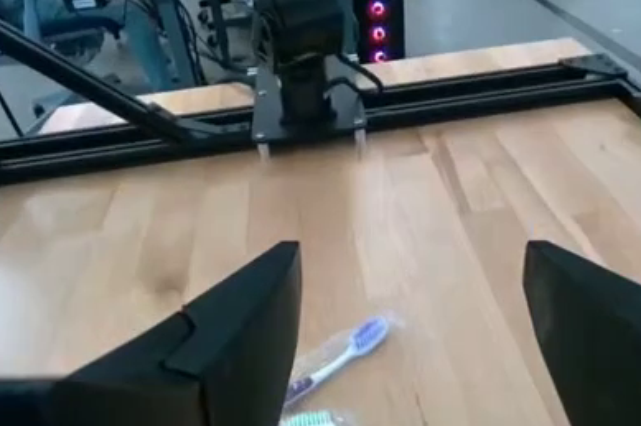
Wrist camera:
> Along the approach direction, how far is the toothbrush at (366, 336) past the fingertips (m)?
0.21 m
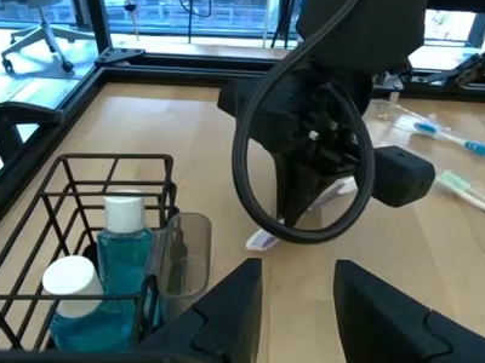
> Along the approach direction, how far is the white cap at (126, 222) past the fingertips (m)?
0.11 m
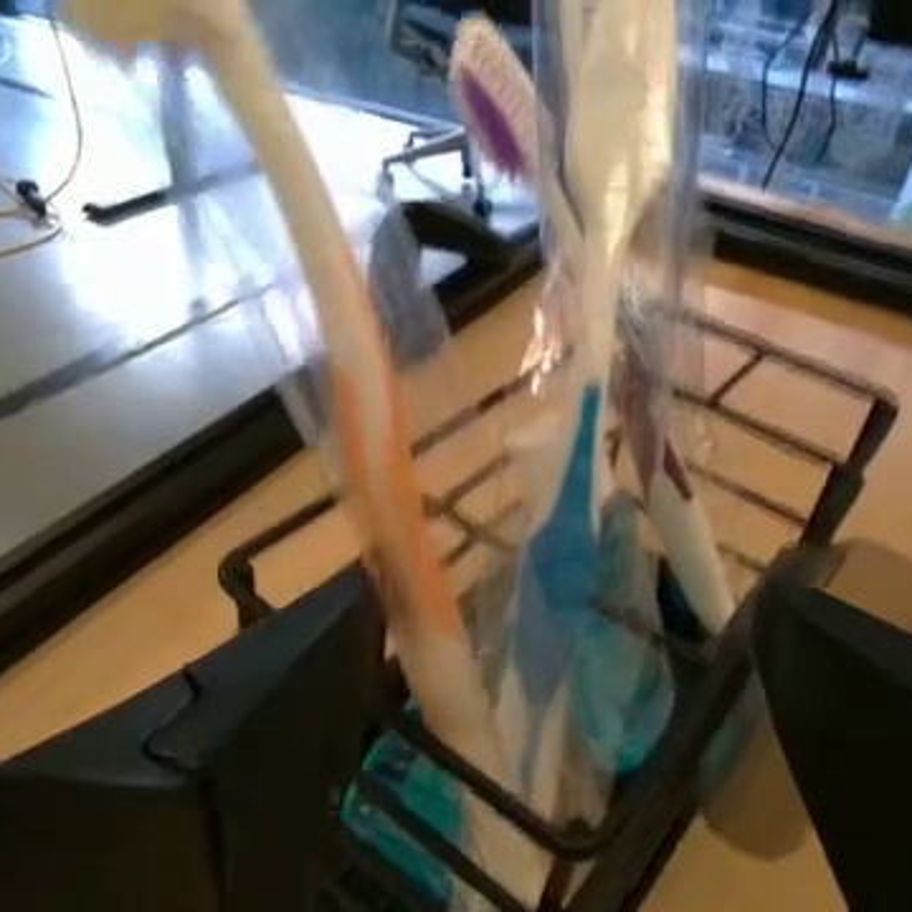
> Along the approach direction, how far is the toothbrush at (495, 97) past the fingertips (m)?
0.08 m
